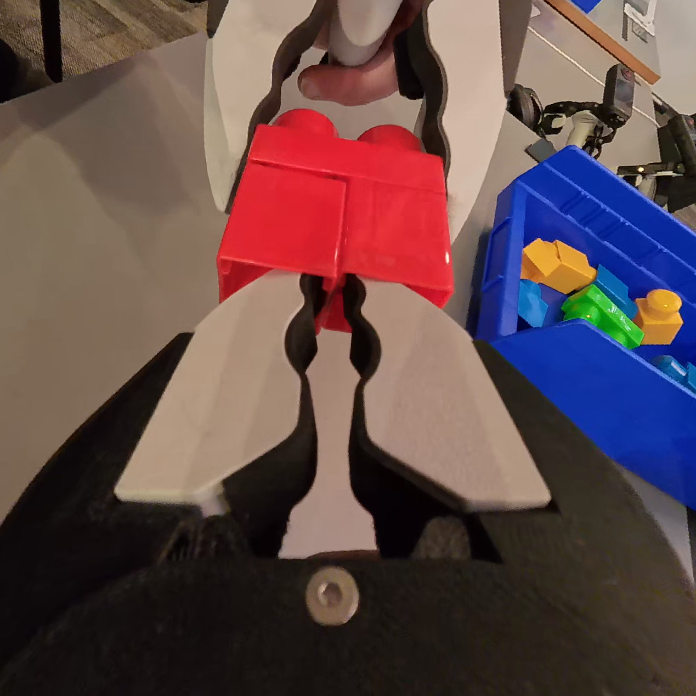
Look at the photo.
Question: If I'm looking through this camera, how far away is the spot at pixel x=663, y=272?
Answer: Its depth is about 436 millimetres.

Question: Need the farther of the spot at pixel x=448, y=113 and the spot at pixel x=374, y=468 from the camera.
Answer: That would be the spot at pixel x=448, y=113.

Question: How far off is the spot at pixel x=400, y=518 from whoever took this picture?
Answer: About 78 millimetres from the camera.

Question: Calculate the distance from the spot at pixel x=380, y=307 to the spot at pixel x=448, y=113.
Answer: About 84 millimetres.

